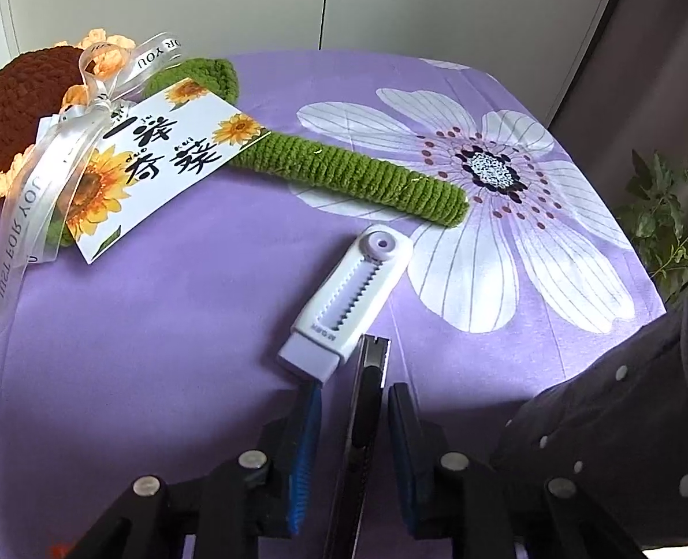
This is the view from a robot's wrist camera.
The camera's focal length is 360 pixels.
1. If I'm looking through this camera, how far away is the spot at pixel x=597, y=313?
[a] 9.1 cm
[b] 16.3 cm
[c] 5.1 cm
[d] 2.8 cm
[b] 16.3 cm
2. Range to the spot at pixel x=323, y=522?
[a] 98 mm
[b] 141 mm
[a] 98 mm
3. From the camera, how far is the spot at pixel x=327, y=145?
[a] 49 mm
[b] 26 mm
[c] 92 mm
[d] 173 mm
[d] 173 mm
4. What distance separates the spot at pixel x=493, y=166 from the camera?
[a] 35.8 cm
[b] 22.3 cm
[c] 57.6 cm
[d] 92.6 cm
[b] 22.3 cm
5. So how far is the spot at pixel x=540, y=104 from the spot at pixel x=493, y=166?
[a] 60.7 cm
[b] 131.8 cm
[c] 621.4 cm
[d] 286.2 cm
[a] 60.7 cm
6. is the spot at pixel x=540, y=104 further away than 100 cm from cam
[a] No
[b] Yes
[a] No
